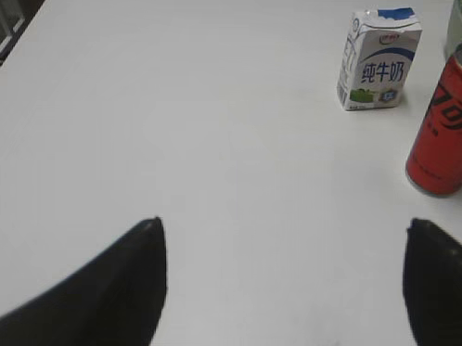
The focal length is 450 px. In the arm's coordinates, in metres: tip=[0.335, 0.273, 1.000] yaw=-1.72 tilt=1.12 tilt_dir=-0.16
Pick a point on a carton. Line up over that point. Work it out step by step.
Carton: at (378, 58)
Going straight down, the gripper lands: below the image
Gap right in the image ≈ 0.104 m
Gap up in the image ≈ 0.304 m
Image right, in the arm's axes = (cos(yaw), sin(yaw)) = (cos(-1.72), sin(-1.72)) = (-0.149, -0.989)
Image up, in the arm's axes = (-sin(yaw), cos(yaw)) = (0.989, -0.149)
Move = gap right · image right + gap up · image up = 0.104 · (-0.149, -0.989) + 0.304 · (0.989, -0.149) = (0.285, -0.148) m
Target = tip + move = (0.335, 0.273) + (0.285, -0.148) = (0.620, 0.125) m
Length of the move = √(0.285² + (-0.148)²) = 0.321 m
Lined up to begin with (within 0.02 m)? 0.321 ≥ 0.02, so no
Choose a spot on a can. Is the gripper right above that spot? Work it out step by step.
Can: at (461, 120)
Going straight down, the gripper lands: below the image
Gap right in the image ≈ 0.147 m
Gap up in the image ≈ 0.194 m
Image right, in the arm's axes = (cos(yaw), sin(yaw)) = (cos(-1.72), sin(-1.72)) = (-0.149, -0.989)
Image up, in the arm's axes = (-sin(yaw), cos(yaw)) = (0.989, -0.149)
Move = gap right · image right + gap up · image up = 0.147 · (-0.149, -0.989) + 0.194 · (0.989, -0.149) = (0.170, -0.174) m
Target = tip + move = (0.335, 0.273) + (0.170, -0.174) = (0.505, 0.099) m
Length of the move = √(0.170² + (-0.174)²) = 0.243 m
Lined up (within 0.02 m)? 0.243 ≥ 0.02, so no
